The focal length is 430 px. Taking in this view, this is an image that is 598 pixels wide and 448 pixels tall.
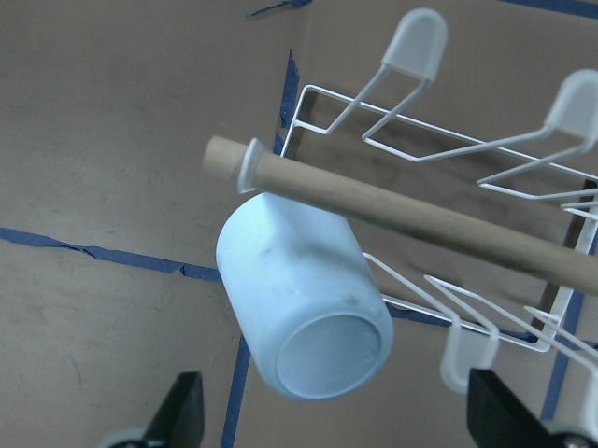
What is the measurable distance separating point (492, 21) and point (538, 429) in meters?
0.287

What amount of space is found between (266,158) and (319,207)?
25 millimetres

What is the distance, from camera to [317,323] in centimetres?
16.4

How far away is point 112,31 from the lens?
0.316 metres

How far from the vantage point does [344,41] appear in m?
0.311

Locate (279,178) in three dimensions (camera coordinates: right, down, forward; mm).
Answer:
(-8, -14, 145)

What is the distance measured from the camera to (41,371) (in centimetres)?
34.5

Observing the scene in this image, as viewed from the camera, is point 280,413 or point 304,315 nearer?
point 304,315

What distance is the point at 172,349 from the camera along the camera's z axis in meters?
0.339

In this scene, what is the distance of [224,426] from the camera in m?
0.344

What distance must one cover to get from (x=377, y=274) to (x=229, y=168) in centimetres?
20.8

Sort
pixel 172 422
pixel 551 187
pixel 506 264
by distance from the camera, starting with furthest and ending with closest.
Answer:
pixel 551 187 → pixel 506 264 → pixel 172 422

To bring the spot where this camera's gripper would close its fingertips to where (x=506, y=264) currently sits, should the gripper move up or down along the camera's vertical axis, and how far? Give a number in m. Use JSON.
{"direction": "up", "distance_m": 0.045}

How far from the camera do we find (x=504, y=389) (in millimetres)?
129

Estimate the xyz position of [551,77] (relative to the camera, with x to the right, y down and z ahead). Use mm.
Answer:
(177, -103, 309)

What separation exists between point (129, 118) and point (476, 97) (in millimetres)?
255

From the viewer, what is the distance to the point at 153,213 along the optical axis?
0.329 meters

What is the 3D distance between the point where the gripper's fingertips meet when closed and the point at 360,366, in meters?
0.022

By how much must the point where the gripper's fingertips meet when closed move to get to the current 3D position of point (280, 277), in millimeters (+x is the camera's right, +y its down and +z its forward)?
(-20, -37, 14)

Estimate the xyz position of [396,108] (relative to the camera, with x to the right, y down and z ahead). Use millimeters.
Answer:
(56, -69, 263)

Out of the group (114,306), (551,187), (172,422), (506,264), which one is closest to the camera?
(172,422)

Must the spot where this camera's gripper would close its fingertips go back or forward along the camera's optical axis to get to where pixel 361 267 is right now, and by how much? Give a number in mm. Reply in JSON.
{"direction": "forward", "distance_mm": 25}

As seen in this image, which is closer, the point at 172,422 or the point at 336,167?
the point at 172,422

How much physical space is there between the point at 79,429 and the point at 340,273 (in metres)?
0.302

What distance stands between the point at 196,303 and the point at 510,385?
0.250 meters

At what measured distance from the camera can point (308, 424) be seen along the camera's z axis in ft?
1.118

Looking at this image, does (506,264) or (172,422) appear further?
(506,264)
